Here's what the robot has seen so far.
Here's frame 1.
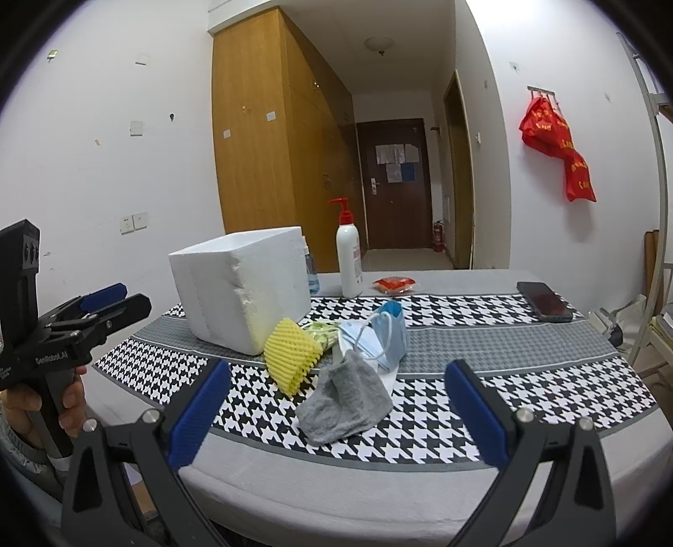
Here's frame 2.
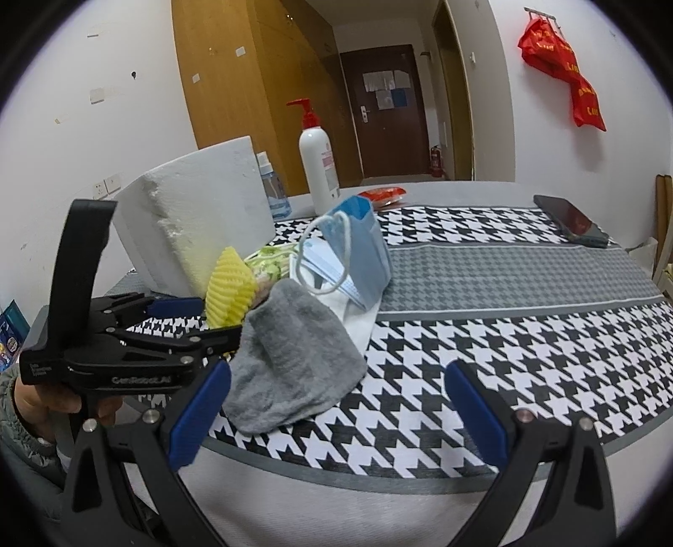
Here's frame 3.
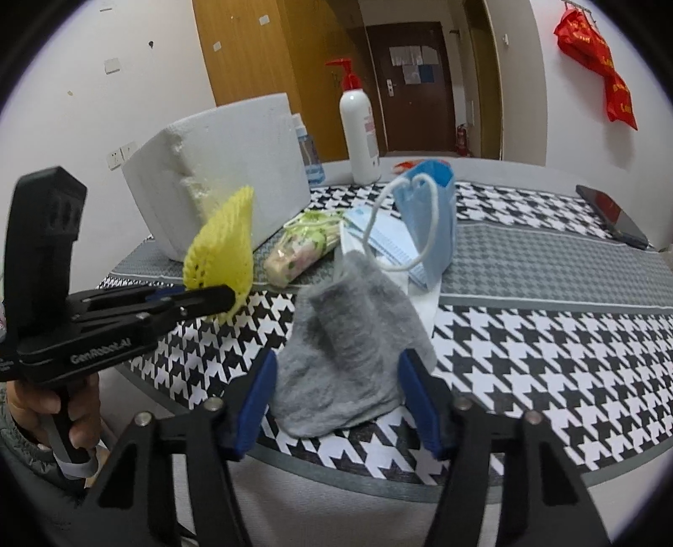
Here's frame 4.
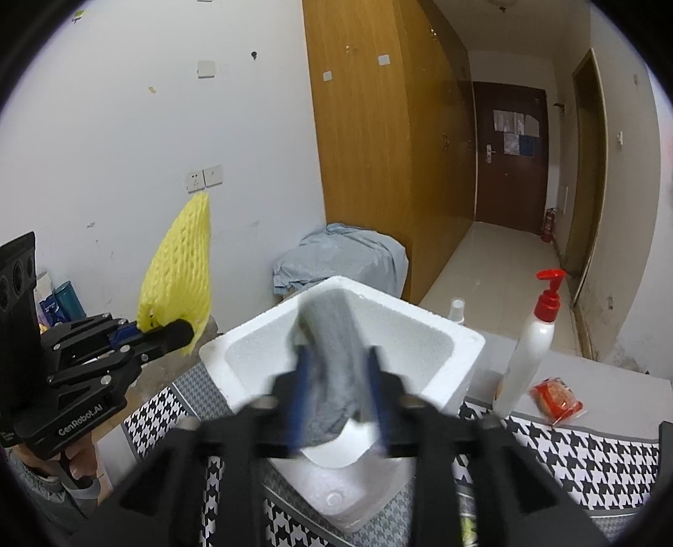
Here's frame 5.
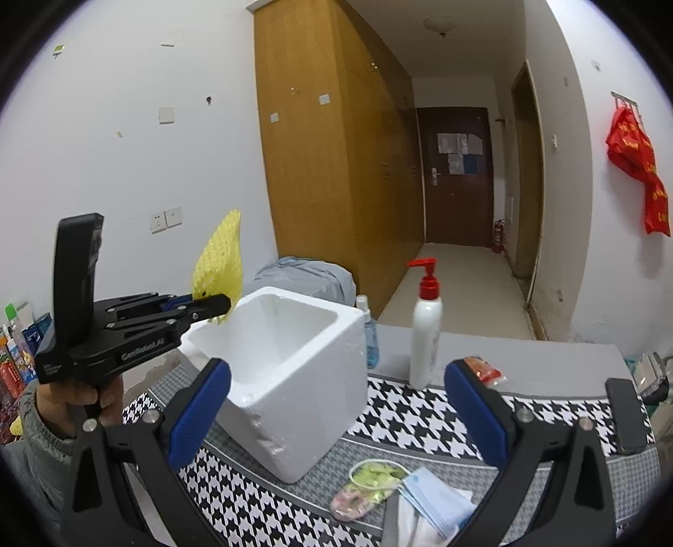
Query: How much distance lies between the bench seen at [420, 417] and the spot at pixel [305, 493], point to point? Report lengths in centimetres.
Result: 18.7 centimetres.
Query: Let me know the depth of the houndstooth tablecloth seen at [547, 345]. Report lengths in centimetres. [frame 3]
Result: 12.0 centimetres.
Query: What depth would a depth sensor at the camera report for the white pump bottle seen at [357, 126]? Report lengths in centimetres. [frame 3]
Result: 30.7 centimetres.
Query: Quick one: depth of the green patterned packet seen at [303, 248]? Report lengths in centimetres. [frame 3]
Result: 19.7 centimetres.
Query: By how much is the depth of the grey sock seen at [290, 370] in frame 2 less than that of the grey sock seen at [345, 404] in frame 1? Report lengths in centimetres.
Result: 8.6 centimetres.
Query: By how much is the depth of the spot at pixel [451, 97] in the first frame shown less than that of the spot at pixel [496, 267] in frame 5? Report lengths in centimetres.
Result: 71.9 centimetres.
